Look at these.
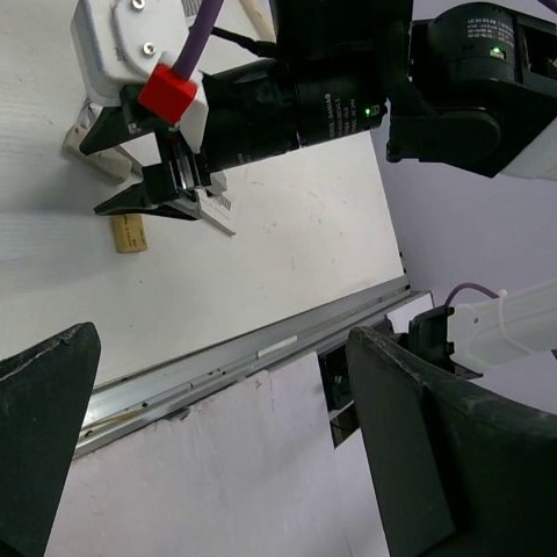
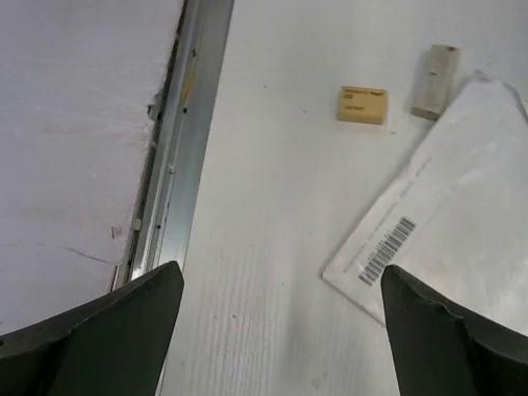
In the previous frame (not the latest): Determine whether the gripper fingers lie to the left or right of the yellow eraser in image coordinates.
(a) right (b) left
a
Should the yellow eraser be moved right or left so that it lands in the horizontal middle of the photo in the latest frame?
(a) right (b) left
b
